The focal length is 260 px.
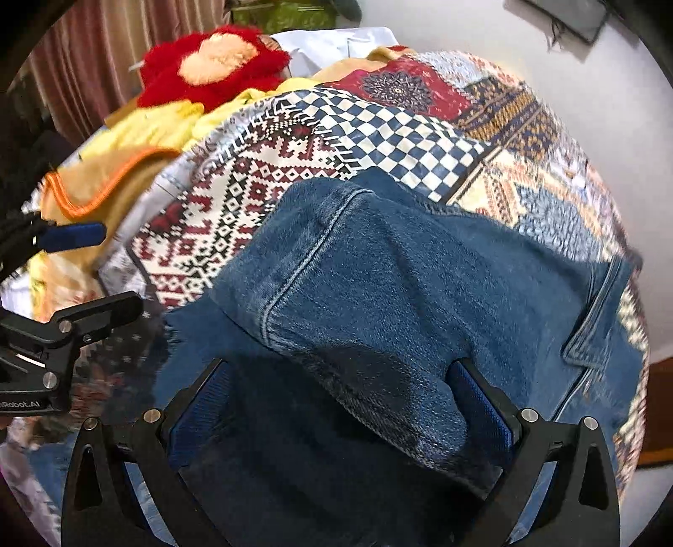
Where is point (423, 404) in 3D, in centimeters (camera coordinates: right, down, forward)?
(3.3, 4.8, 9.0)

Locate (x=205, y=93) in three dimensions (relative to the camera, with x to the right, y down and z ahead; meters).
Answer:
(-0.217, -0.305, 0.291)

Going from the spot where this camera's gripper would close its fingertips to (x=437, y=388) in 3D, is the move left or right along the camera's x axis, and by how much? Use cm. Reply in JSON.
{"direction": "right", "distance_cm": 3.9}

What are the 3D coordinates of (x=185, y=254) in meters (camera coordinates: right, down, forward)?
(-0.135, -0.024, 0.195)

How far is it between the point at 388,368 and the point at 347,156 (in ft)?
0.674

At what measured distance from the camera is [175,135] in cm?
19.2

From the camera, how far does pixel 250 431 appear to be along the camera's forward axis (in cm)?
10.6

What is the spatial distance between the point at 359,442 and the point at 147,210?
9.64 inches

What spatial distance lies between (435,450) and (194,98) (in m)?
0.492

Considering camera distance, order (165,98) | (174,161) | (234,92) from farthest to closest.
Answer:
(234,92)
(165,98)
(174,161)

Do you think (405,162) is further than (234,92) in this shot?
No

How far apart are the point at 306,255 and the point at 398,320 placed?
5.3 centimetres

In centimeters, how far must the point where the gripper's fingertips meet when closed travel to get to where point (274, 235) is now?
7.2

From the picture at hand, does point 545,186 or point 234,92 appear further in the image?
point 234,92

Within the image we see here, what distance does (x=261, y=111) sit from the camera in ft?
0.736

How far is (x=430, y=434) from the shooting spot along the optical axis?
82 millimetres

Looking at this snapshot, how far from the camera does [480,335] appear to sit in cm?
10.9

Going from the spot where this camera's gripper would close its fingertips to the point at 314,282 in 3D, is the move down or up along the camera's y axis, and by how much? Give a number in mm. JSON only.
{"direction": "up", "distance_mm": 36}

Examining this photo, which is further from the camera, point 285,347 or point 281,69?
point 281,69

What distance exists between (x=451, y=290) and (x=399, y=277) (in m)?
0.026

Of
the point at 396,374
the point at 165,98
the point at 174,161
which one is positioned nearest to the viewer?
the point at 396,374

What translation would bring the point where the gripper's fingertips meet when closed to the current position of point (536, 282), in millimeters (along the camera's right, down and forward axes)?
(141, -37, 19)

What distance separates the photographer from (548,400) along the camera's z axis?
4.98 inches

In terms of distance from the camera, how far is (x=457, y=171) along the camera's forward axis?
0.217 meters

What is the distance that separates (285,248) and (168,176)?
6.46 inches

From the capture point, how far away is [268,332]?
11.5 cm

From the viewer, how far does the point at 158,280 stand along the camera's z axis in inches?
7.25
